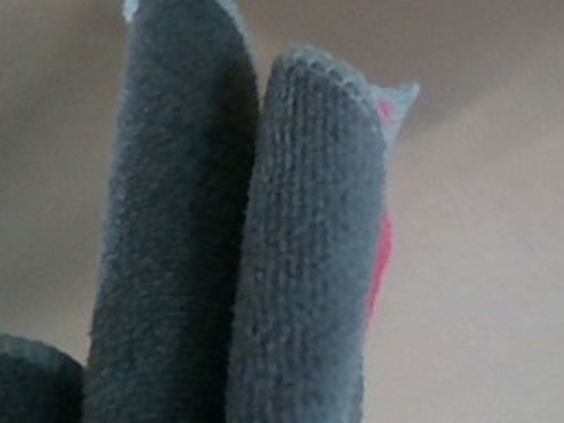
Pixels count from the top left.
the spot at pixel 205,343 camera range	15.3cm.
closer to viewer the spot at pixel 551,5 vs the spot at pixel 400,244	The spot at pixel 551,5.
nearer the camera, the spot at pixel 271,23 or the spot at pixel 424,334	The spot at pixel 271,23.
closer: the spot at pixel 130,233 or the spot at pixel 514,134	The spot at pixel 130,233.
spatial distance the spot at pixel 400,244 to the spot at pixel 551,5	12.1cm.
distance the spot at pixel 130,233 to the spot at pixel 424,334	25.8cm.
